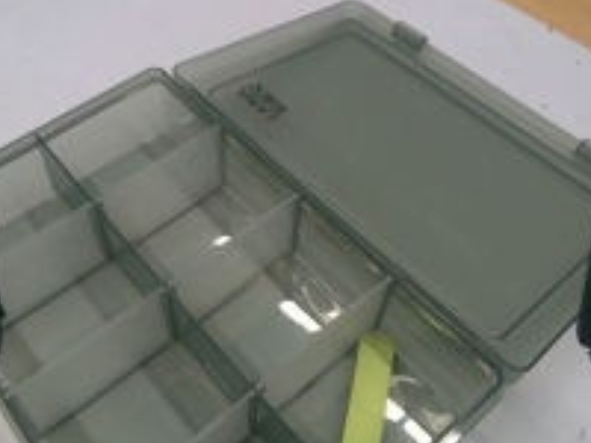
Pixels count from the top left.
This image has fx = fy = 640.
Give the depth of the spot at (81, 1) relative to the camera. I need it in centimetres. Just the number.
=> 38
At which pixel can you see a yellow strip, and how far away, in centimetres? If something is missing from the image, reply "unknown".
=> (364, 417), 23 centimeters
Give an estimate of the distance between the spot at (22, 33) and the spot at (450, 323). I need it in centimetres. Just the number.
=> 29
